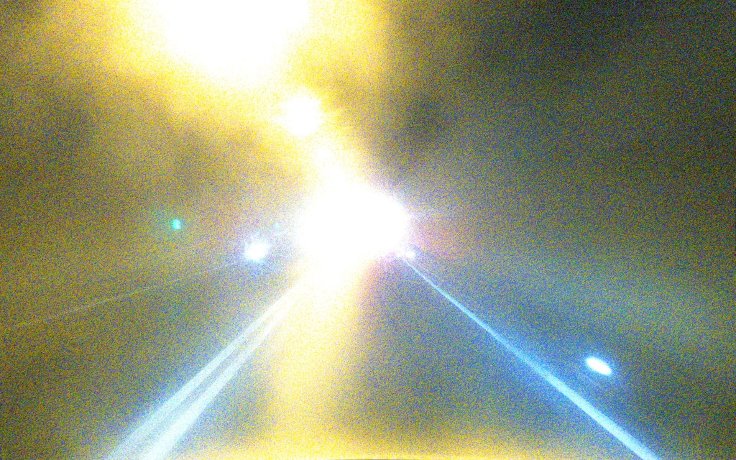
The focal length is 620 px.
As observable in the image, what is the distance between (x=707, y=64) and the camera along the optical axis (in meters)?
6.66

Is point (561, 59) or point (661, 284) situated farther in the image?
point (561, 59)

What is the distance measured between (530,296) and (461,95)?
7077 millimetres

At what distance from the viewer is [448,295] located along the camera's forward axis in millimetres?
13853

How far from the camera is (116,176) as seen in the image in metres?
17.2

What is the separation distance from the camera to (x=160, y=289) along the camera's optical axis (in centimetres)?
1536

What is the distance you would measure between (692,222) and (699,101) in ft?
4.33

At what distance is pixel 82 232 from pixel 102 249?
1.40 m

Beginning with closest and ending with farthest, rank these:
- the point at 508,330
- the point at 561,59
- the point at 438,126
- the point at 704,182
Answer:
the point at 704,182
the point at 508,330
the point at 561,59
the point at 438,126

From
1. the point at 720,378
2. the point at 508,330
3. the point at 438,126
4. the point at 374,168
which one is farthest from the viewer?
the point at 374,168

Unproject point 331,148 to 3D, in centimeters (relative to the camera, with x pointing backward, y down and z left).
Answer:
(-3027, -360, 207)

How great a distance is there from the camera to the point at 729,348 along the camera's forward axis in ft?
20.2

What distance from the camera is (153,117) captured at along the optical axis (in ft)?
59.5

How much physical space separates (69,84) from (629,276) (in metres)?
11.6

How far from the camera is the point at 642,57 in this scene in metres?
7.89

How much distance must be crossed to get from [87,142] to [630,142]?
40.1 feet

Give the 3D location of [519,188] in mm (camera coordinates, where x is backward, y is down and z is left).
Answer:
(-14334, -846, -3380)

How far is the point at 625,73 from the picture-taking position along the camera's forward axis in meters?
8.47

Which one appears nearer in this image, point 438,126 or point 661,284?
point 661,284

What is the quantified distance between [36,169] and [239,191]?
20030 mm

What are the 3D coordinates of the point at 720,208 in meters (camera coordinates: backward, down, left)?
(-6.57, -0.18, -3.68)

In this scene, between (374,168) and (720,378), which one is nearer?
(720,378)

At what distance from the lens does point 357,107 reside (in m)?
19.7
